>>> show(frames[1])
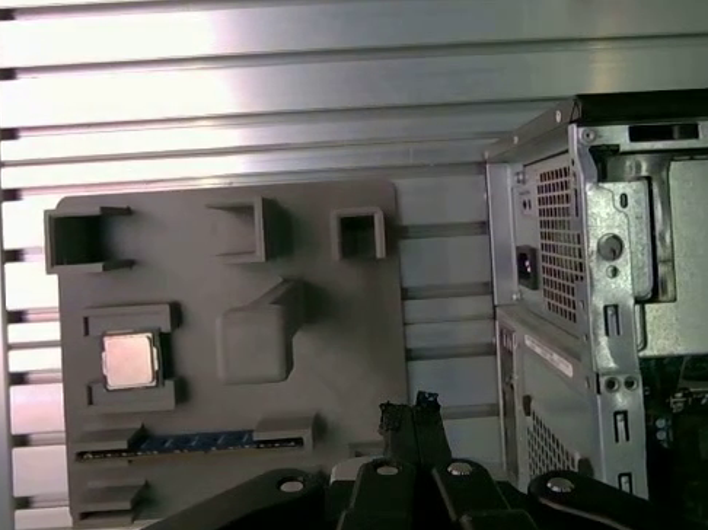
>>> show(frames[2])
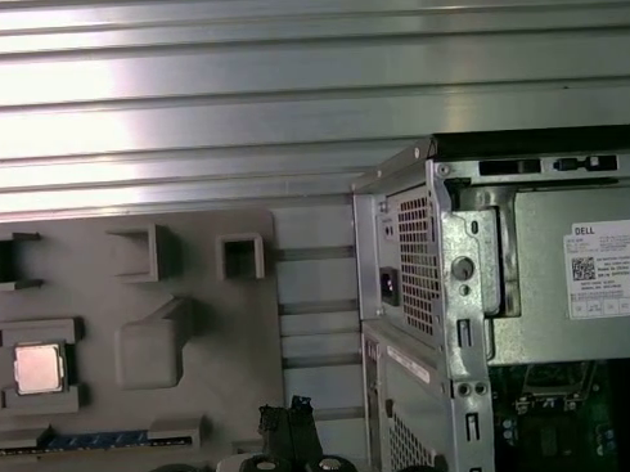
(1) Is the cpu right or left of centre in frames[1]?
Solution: left
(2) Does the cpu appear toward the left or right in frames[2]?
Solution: left
